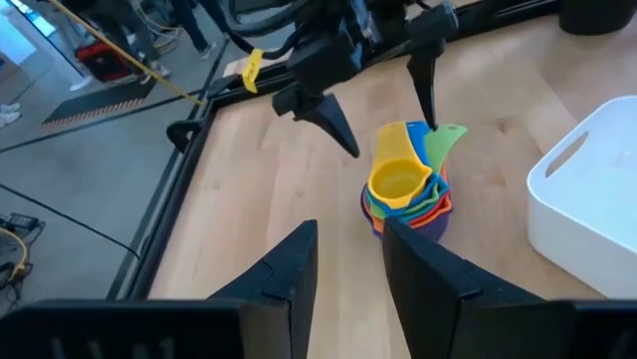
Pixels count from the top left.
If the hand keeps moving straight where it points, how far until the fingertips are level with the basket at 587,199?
Close to 173 mm.
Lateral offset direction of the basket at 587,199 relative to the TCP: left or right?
Right, that's it.
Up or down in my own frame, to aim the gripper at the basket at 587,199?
It's down.
